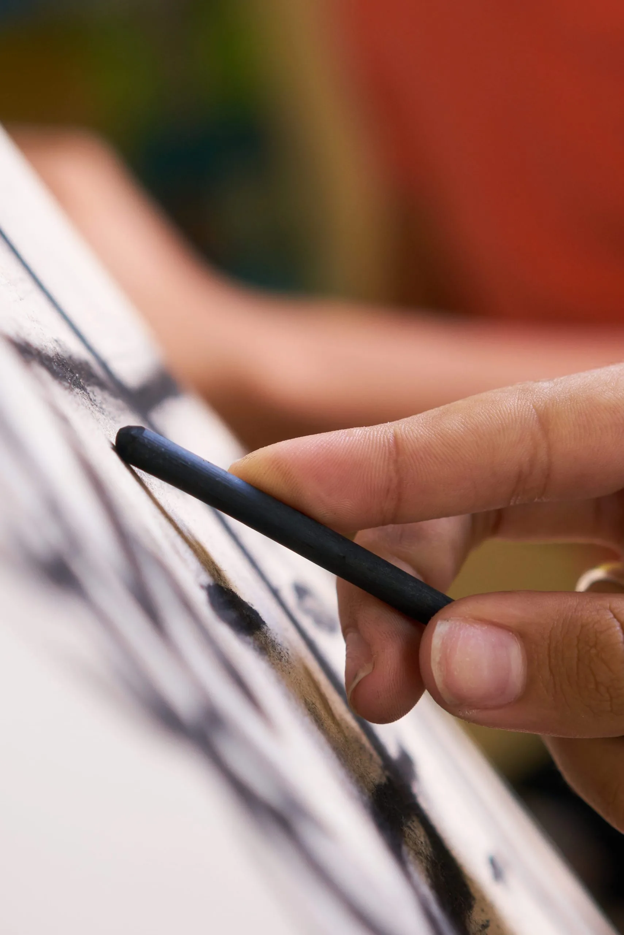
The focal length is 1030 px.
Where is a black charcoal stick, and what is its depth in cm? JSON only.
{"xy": [278, 521], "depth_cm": 15.5}
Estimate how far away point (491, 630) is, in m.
0.169
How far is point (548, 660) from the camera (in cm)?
16.9
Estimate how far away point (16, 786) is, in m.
0.116
